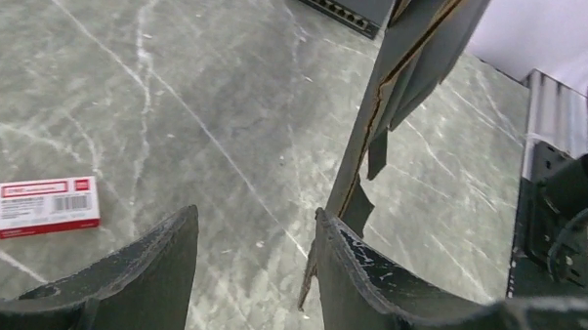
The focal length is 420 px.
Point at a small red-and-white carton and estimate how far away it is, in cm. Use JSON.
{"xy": [40, 207], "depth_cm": 30.2}
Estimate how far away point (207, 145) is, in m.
0.397
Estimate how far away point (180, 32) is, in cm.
48.0
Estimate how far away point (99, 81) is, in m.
0.405
